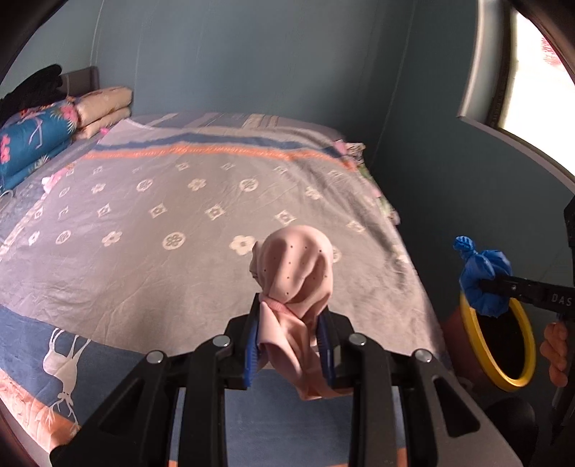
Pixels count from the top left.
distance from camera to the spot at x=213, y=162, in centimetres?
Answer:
59.6
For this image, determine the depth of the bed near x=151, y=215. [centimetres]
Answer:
41.5
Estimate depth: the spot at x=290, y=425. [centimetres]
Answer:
18.5
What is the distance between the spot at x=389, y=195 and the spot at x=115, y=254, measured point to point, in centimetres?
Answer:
142.4
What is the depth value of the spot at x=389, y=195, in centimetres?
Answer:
129.8
